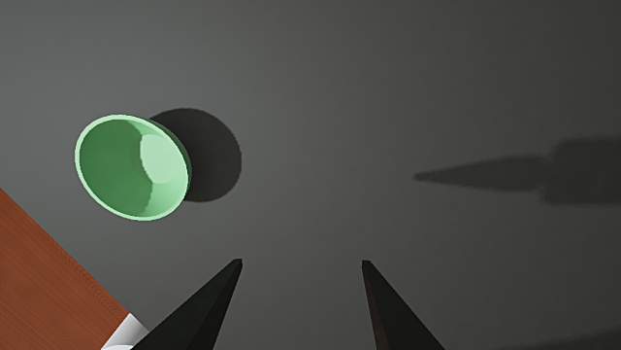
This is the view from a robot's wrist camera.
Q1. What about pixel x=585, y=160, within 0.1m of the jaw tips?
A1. No.

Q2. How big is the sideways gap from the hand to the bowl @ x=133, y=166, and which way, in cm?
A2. left: 16.7

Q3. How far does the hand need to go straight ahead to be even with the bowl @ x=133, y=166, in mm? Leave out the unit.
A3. 121

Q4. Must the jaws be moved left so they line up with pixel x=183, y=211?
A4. Yes.

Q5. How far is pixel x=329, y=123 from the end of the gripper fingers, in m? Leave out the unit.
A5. 0.141

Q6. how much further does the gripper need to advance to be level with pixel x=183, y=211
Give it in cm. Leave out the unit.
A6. 12.7

